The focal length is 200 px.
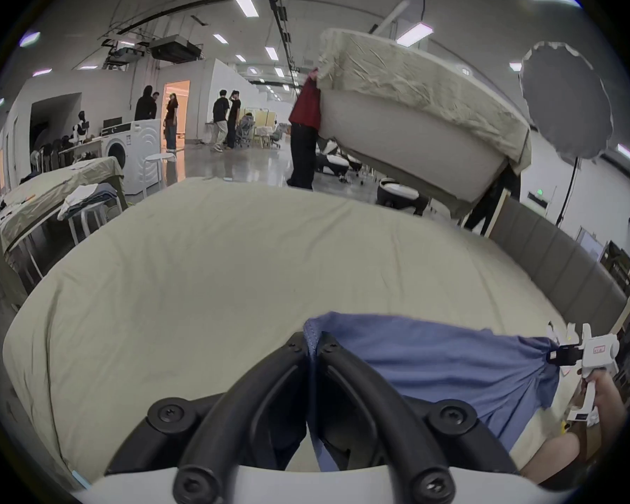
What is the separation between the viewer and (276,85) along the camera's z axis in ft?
18.995

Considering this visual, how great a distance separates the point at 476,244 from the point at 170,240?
1.385 metres

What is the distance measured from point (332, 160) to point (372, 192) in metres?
1.042

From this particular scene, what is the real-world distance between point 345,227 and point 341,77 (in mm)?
1409

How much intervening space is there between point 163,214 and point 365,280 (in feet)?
2.167

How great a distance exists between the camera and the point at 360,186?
3.536 metres

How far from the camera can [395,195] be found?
8.095 feet

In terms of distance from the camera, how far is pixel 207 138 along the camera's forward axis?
5.523m

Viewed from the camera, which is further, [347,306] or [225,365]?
[347,306]

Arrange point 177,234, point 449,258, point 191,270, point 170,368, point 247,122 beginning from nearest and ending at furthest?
point 170,368, point 191,270, point 177,234, point 449,258, point 247,122

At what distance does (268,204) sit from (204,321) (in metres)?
0.547

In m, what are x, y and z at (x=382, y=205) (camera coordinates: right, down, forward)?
(0.973, -0.671, 2.712)

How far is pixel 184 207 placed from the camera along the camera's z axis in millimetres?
598

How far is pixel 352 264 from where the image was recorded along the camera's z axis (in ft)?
1.653

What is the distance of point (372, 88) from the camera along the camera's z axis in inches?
45.31

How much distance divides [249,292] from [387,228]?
1.981ft

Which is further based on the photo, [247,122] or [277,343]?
[247,122]

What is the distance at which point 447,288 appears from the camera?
49.2 cm

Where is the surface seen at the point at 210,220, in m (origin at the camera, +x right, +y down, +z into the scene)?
(-0.318, -0.094, 0.550)

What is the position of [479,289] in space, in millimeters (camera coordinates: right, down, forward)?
(555, 131, 519)

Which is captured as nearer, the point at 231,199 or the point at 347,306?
the point at 347,306

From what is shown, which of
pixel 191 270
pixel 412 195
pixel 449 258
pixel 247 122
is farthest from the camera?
pixel 247 122

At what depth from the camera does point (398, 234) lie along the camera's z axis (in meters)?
0.739
